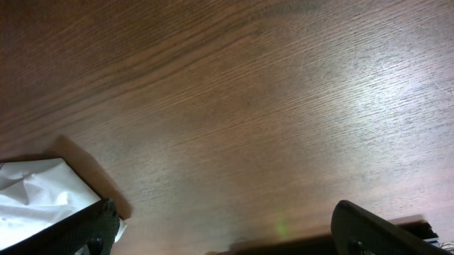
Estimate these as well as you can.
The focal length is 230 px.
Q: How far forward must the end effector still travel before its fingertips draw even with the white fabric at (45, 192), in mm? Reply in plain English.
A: Along where the gripper points, the separation between its tips and the white fabric at (45, 192) is 137 mm.
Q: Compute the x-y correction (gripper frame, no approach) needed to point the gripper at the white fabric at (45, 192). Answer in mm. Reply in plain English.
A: To center the white fabric at (45, 192) on the tool axis, the gripper moves 212 mm left and 110 mm down.
